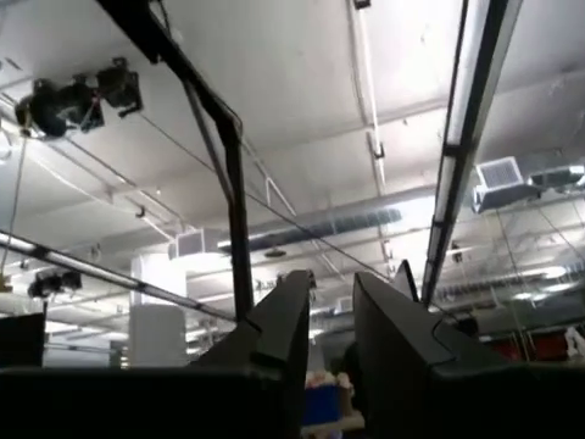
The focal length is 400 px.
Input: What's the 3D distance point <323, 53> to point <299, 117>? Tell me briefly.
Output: It's about 0.42 m.
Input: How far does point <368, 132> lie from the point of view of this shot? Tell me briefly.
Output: About 2.35 m from the camera.
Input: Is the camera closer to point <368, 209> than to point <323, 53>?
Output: No.
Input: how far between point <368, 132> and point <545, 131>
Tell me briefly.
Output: Estimated: 1.14 m.
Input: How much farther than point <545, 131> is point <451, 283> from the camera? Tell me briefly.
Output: by 1.72 m
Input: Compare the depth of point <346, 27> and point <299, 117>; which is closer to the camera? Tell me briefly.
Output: It looks like point <346, 27> is nearer.
